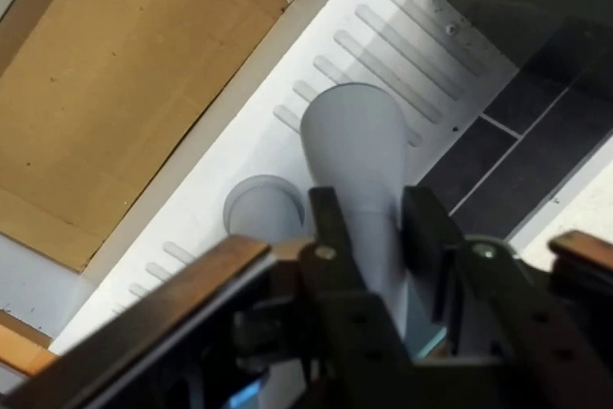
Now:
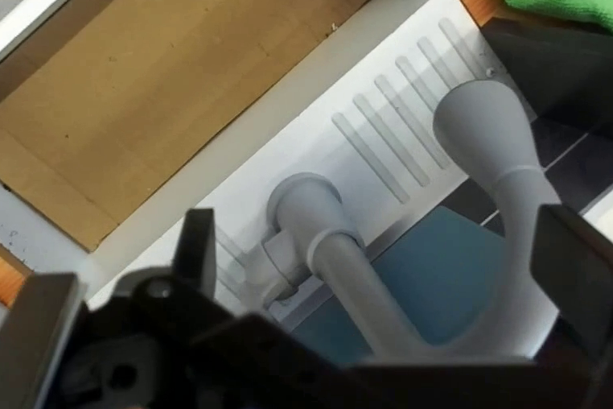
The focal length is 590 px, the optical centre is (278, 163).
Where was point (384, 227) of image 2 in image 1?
hidden
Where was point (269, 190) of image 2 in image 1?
[222, 198]
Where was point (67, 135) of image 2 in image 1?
[28, 163]
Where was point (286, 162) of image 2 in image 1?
[233, 167]
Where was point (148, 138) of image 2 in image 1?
[111, 153]
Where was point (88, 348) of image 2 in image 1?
on the gripper
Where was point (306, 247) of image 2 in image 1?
hidden
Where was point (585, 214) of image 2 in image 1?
[557, 194]
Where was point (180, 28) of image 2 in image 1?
[118, 34]
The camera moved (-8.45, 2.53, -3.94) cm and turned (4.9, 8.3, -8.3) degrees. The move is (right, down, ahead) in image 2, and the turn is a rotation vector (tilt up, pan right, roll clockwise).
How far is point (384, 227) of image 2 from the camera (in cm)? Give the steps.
Match in image 1: hidden, so can't triangulate
Depth by eye ≈ 40.9 cm
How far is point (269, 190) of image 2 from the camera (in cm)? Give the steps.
Match in image 1: (222, 198)
Lens distortion: small
With the camera's turn undone = (222, 198) rotated by (-4.9, -8.3, 8.3) degrees = (125, 235)
Disparity in x = 125 − 269 = -144 px
Pixels from centre = 125 − 278 = -153 px
Depth = (focal length × move right − pixels from centre × move ahead) ÷ disparity = (590 × (-8.45) − (-153) × (-3.94)) ÷ (-144) = (-4985.5 − 602.82) ÷ (-144) = -5588.32 ÷ (-144) = 38.8 cm
